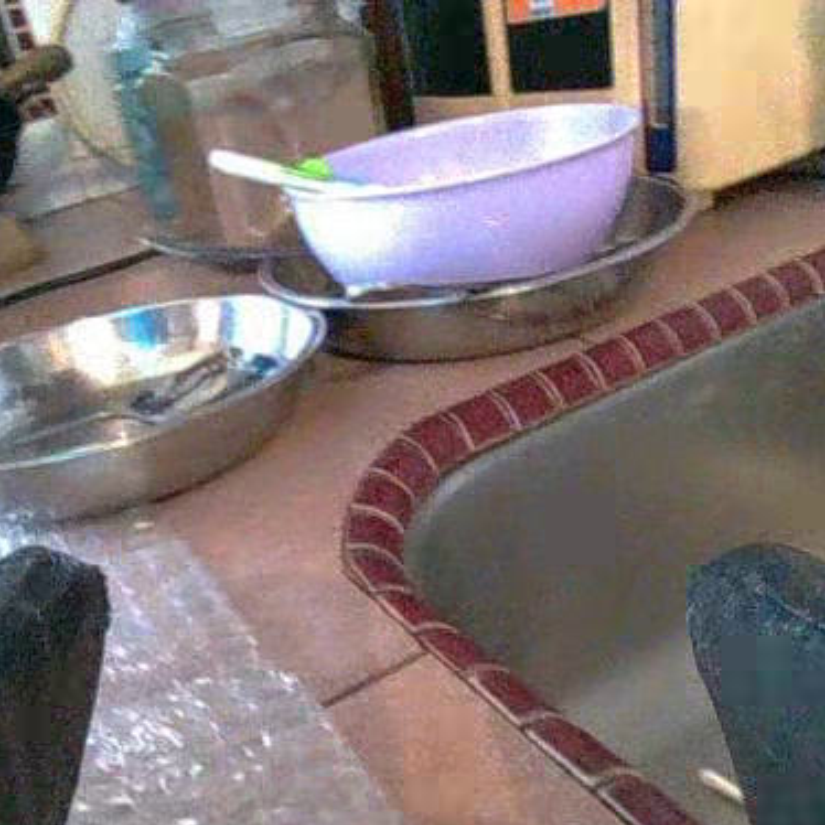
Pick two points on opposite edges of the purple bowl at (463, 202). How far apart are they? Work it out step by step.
Physical size ≈ 12.6 cm
Endpoints: (300, 230), (628, 175)
Apparent size = √((628 - 300)² + (230 - 175)²) = 333 px
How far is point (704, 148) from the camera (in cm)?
37.6
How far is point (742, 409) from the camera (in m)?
0.345
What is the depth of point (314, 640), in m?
0.203
